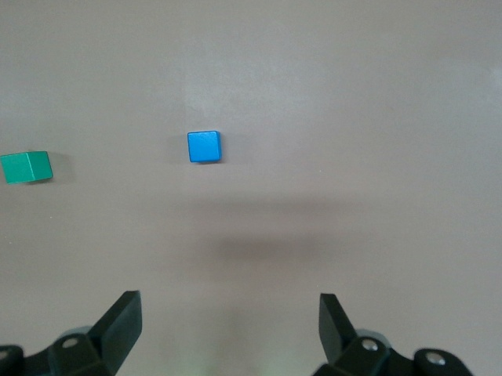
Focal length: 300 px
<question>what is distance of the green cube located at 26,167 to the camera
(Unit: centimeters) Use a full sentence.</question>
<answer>From the lens, the green cube located at 26,167 is about 51.2 cm away.</answer>
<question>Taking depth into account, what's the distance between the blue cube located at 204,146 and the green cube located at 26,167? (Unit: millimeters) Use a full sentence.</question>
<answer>A string stretched from the blue cube located at 204,146 to the green cube located at 26,167 would measure 307 mm.</answer>
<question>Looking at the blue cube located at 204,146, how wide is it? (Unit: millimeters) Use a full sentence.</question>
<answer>The physical width of the blue cube located at 204,146 comes out to 56 mm.</answer>
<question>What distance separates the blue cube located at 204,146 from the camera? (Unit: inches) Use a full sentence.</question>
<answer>Measured from the camera, the blue cube located at 204,146 is 20.0 in away.</answer>
